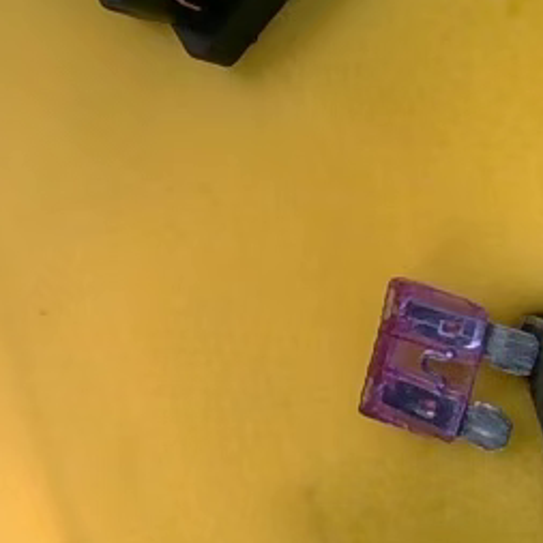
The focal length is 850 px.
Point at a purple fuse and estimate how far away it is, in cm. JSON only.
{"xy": [434, 363], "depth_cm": 9.7}
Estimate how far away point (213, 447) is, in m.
0.130
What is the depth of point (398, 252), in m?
0.110
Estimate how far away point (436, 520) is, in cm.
10.5
